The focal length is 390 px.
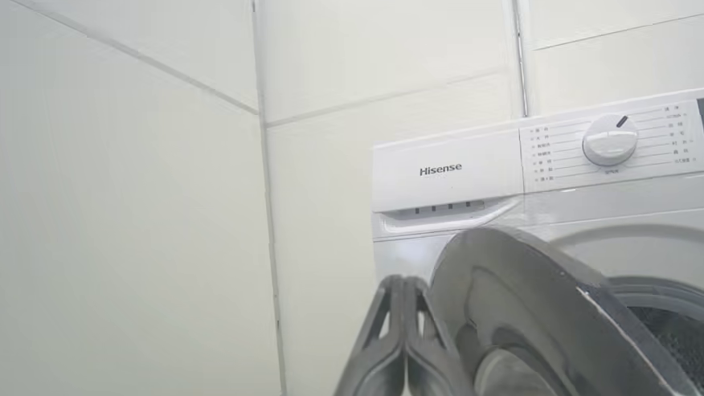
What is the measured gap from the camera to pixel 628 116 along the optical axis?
394 mm

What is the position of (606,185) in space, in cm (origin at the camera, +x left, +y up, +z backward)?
(-27.4, 1.4, -40.0)

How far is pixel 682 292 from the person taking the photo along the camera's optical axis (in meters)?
0.375

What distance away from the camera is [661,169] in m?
0.381

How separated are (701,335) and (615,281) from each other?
117 millimetres

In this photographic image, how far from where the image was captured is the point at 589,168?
40.9 cm

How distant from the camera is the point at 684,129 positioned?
377 mm

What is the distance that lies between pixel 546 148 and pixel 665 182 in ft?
0.411

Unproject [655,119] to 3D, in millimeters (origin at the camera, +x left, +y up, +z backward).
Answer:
(-320, 85, -389)

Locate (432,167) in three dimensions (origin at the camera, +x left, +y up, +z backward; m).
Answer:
(-0.099, 0.036, -0.482)

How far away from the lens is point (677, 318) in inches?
15.14

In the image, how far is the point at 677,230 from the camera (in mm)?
376

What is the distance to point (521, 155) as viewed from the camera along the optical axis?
0.440 meters

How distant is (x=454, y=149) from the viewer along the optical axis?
0.474m

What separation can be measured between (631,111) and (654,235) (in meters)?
0.137
